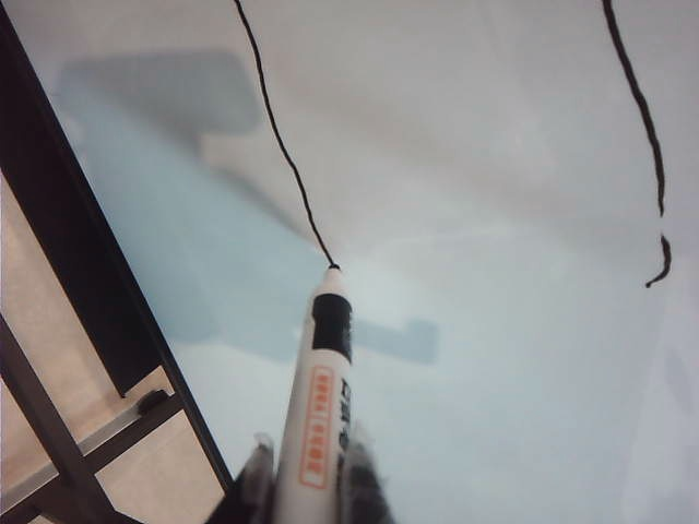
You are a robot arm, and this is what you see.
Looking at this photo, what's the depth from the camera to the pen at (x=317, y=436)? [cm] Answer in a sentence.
The estimated depth of the pen at (x=317, y=436) from the camera is 9.3 centimetres.
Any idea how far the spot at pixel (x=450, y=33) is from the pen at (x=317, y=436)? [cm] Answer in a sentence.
Measured point to point, the spot at pixel (x=450, y=33) and the pen at (x=317, y=436) are 10.9 centimetres apart.
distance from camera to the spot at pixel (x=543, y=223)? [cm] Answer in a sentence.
The spot at pixel (x=543, y=223) is at a depth of 14.2 centimetres.
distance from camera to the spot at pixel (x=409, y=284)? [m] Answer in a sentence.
The estimated depth of the spot at pixel (x=409, y=284) from the camera is 0.178 metres.
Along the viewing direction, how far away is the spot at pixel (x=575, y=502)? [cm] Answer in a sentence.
Measured from the camera, the spot at pixel (x=575, y=502) is 17.3 centimetres away.
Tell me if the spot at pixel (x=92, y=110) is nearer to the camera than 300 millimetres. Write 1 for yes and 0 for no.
1
